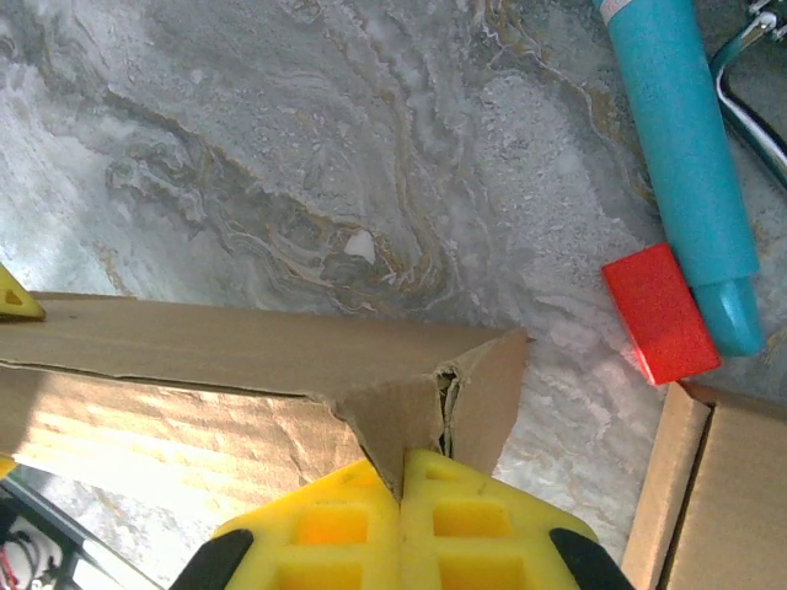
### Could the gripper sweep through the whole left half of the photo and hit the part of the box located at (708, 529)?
No.

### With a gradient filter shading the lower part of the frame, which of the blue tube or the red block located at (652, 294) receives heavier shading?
The red block.

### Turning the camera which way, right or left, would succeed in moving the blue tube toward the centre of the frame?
Right.

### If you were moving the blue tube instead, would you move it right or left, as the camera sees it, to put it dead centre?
Left.

